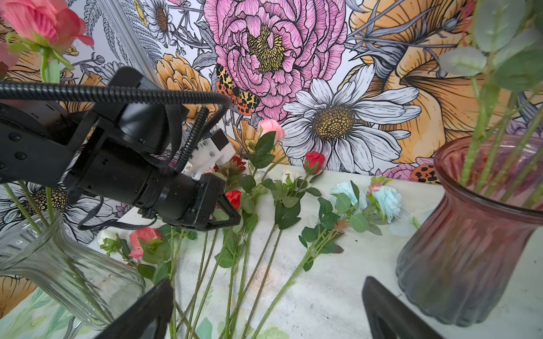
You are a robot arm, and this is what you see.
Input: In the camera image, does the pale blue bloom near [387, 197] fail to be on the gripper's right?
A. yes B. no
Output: B. no
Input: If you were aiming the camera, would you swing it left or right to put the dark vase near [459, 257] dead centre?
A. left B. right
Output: B. right
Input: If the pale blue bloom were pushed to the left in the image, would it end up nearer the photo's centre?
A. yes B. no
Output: A. yes
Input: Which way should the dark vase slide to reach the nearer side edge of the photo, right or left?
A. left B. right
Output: B. right
